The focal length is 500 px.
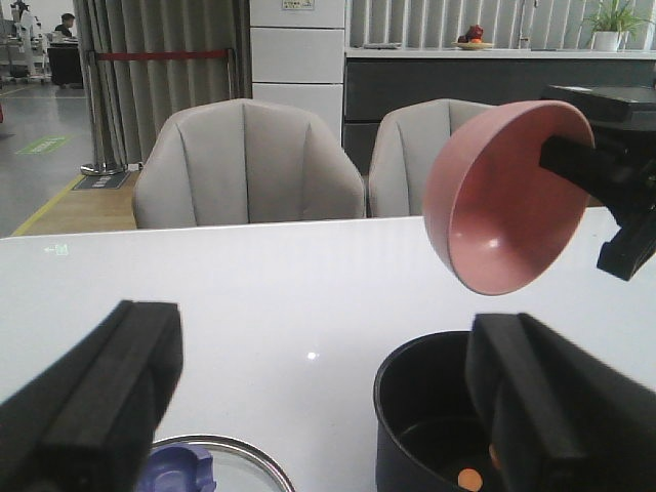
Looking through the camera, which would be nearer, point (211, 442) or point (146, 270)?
point (211, 442)

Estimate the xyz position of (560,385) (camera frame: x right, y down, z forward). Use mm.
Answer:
(39, 27, 85)

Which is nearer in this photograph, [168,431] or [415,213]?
[168,431]

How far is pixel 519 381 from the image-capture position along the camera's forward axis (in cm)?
8.8

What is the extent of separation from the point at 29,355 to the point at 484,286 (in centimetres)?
47.2

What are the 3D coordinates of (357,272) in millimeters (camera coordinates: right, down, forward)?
(41, 70, 722)

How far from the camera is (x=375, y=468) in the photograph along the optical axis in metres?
0.402

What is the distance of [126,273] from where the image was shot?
2.318ft

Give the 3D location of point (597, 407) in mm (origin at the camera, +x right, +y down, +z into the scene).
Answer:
(40, 28, 76)

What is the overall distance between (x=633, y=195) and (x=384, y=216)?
81.3 cm

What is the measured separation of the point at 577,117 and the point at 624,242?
8.9cm

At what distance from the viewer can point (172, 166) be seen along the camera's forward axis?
1.053 metres

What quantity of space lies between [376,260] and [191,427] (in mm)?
390

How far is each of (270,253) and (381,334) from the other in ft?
0.858

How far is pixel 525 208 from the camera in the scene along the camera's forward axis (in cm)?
37.9

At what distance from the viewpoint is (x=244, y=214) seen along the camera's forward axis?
3.817 ft

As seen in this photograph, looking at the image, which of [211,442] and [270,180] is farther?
[270,180]

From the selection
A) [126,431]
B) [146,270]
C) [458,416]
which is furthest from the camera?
[146,270]

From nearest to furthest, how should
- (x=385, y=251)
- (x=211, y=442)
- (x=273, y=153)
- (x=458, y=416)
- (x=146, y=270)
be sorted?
(x=211, y=442) < (x=458, y=416) < (x=146, y=270) < (x=385, y=251) < (x=273, y=153)

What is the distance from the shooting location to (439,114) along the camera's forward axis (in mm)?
1229

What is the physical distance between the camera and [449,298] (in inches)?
25.90

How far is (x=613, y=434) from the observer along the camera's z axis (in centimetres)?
7.2

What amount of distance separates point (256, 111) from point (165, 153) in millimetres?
232
